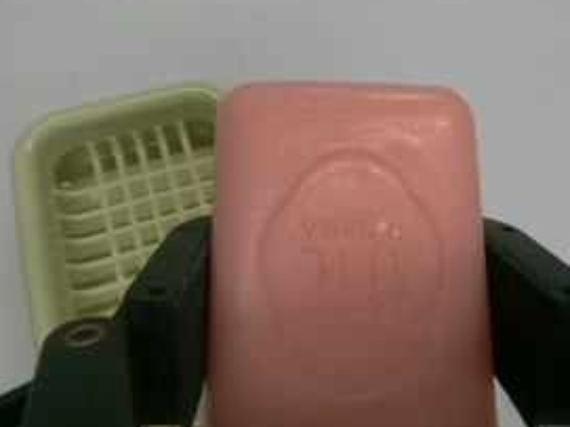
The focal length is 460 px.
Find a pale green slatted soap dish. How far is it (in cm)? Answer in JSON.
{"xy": [110, 163], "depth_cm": 17.6}
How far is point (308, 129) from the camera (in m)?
0.082
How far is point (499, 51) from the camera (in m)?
0.230
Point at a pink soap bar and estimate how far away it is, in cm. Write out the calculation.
Position in the image: (350, 379)
Edges: (211, 278), (484, 278)
Span in the image = 484 - 211 = 273 px
Real span ≈ 4.9 cm
Distance from the camera = focal length × real span / span in the image = 460 × 4.9 / 273 = 8.3 cm
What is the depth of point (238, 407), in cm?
7.6
